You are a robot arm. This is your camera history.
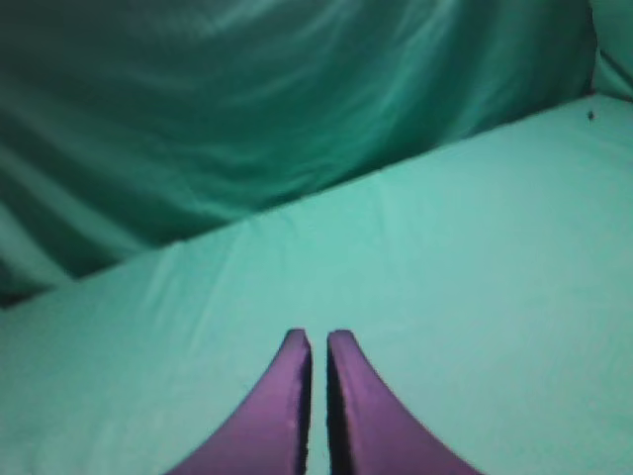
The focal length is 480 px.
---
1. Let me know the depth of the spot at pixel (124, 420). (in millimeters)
From where the picture was taken, the spot at pixel (124, 420) is about 464 mm away.
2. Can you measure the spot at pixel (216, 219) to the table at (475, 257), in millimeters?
Between the spot at pixel (216, 219) and the table at (475, 257), the distance is 500 mm.
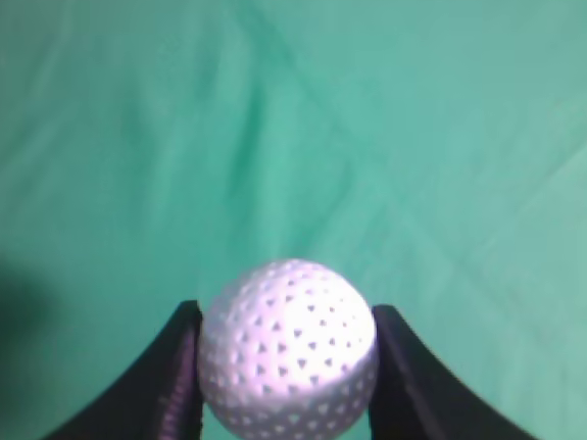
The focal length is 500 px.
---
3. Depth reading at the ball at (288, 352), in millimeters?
In camera coordinates, the ball at (288, 352) has a depth of 93 mm.
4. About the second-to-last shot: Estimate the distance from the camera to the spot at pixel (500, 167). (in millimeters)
From the lens, the spot at pixel (500, 167) is about 572 mm away.
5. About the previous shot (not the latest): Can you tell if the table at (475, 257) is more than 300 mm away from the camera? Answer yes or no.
yes
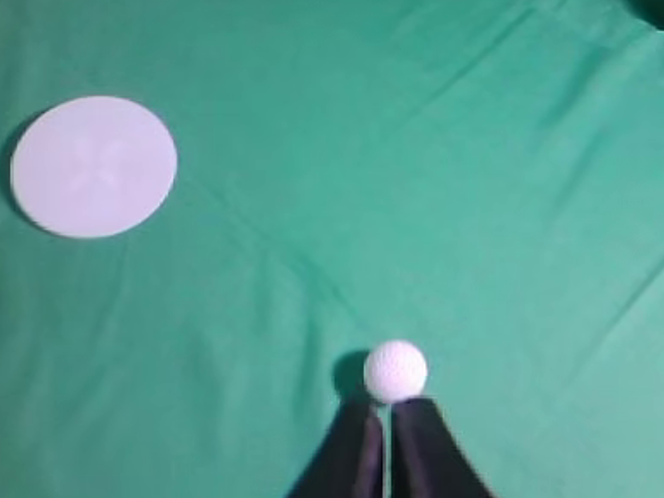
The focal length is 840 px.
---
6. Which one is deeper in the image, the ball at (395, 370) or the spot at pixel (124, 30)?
Between the spot at pixel (124, 30) and the ball at (395, 370), the object deeper in the scene is the spot at pixel (124, 30).
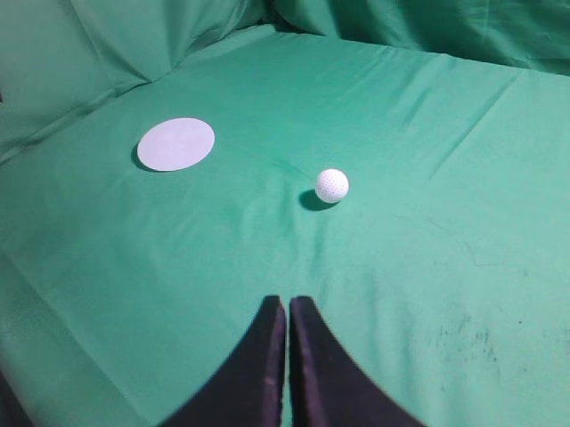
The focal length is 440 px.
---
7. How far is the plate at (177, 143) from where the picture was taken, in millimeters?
Along the camera's viewing axis, the plate at (177, 143) is 689 mm out.
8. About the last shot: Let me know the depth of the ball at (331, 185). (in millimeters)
In camera coordinates, the ball at (331, 185) has a depth of 511 mm.
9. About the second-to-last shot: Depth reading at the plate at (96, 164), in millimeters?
The plate at (96, 164) has a depth from the camera of 661 mm.
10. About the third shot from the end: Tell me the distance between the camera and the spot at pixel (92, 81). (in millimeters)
From the look of it, the spot at pixel (92, 81) is 331 mm from the camera.
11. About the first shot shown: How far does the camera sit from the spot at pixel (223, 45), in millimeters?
Along the camera's viewing axis, the spot at pixel (223, 45) is 691 mm out.
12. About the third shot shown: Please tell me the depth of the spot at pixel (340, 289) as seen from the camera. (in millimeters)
The camera sees the spot at pixel (340, 289) at a depth of 604 mm.
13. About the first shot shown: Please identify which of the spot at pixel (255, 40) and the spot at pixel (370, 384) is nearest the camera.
For the spot at pixel (255, 40) versus the spot at pixel (370, 384), closer to the camera is the spot at pixel (370, 384).
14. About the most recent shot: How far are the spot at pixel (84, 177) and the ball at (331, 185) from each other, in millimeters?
A straight line from the spot at pixel (84, 177) to the ball at (331, 185) would be 405 mm long.
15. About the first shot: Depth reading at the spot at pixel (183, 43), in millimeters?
In camera coordinates, the spot at pixel (183, 43) has a depth of 697 mm.
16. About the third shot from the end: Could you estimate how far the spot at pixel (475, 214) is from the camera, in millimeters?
Relative to the camera, the spot at pixel (475, 214) sits at a depth of 301 mm.
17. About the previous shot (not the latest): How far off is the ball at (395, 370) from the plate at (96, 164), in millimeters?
The plate at (96, 164) and the ball at (395, 370) sit about 292 mm from each other.
